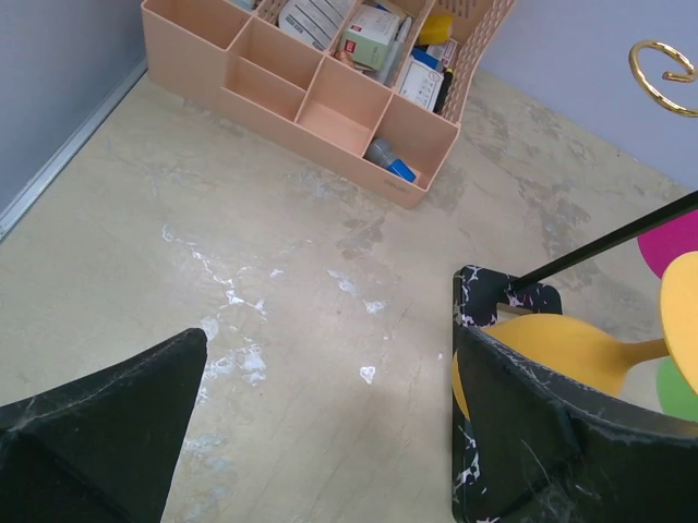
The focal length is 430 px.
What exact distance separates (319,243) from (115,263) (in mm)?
192

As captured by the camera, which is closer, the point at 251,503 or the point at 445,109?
the point at 251,503

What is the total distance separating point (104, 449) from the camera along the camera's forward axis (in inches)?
3.37

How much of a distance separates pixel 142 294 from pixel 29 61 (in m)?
0.211

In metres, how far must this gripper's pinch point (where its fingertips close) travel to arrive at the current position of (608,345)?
0.177

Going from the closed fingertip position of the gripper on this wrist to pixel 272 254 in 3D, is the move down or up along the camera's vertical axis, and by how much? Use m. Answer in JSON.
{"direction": "up", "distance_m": 0.036}

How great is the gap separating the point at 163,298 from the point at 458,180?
383mm

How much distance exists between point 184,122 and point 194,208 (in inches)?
4.12

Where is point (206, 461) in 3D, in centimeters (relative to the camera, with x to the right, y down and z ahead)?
(-12.0, 15.9, 34.1)

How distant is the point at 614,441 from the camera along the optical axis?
0.062 metres

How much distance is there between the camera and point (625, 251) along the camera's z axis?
618 millimetres

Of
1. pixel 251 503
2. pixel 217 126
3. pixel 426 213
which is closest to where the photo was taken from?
pixel 251 503

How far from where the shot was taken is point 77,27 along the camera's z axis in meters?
0.383

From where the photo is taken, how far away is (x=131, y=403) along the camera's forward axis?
9.6cm

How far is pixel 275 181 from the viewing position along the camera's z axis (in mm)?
461

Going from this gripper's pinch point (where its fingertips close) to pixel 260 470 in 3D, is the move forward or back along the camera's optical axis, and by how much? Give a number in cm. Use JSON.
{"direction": "forward", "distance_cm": 20.3}

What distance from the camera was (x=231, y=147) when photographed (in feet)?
1.503

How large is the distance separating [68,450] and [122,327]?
0.317m

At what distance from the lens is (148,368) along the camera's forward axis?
0.105 m

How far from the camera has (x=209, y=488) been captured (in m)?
0.335

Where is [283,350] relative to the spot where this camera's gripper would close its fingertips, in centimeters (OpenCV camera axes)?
(-5.8, 5.4, 24.7)

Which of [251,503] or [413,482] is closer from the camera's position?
[251,503]

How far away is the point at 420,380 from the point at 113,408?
37.1 centimetres

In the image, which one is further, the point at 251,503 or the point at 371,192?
the point at 371,192

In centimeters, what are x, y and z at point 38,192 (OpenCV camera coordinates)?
(-28.3, -6.5, 37.6)

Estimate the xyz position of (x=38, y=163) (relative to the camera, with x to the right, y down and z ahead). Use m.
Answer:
(-0.288, -0.092, 0.381)

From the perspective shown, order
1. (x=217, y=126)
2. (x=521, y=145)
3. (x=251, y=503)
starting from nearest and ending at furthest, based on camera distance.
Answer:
(x=251, y=503) → (x=217, y=126) → (x=521, y=145)
